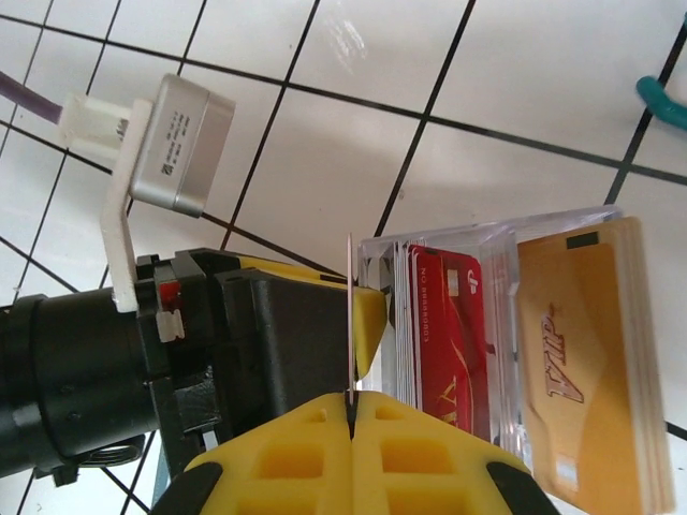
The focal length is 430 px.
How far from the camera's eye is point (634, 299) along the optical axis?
12.4 cm

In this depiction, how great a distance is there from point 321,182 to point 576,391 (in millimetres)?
173

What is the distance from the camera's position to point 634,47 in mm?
194

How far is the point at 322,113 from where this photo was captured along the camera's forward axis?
0.261 m

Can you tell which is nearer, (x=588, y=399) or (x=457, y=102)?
(x=588, y=399)

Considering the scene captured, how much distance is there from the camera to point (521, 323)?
0.160 meters

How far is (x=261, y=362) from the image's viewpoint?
0.149 m

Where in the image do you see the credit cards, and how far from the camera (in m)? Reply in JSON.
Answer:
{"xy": [446, 333], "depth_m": 0.167}

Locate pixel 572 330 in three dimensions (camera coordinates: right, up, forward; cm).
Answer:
(7.6, -2.3, 14.0)

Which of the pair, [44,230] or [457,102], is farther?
[44,230]

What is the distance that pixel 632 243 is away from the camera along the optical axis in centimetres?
12.5

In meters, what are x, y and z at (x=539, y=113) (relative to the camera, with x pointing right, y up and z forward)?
(0.097, 0.074, 0.208)

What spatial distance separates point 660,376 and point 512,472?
162 millimetres

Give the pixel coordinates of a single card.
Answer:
[350, 311]

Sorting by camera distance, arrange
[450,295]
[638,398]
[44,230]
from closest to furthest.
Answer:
[638,398]
[450,295]
[44,230]

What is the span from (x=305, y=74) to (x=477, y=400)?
21.6 centimetres

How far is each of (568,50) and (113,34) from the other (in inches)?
13.87

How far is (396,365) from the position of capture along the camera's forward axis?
169 mm

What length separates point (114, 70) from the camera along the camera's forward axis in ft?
1.151
